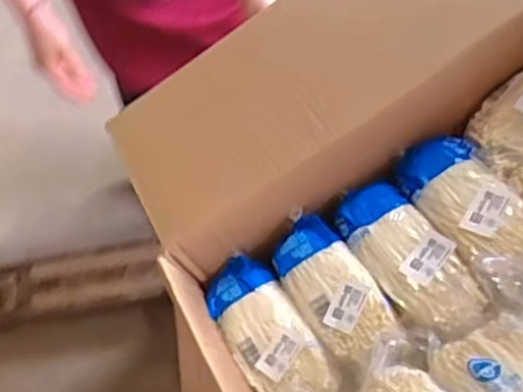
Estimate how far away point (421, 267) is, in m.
0.60
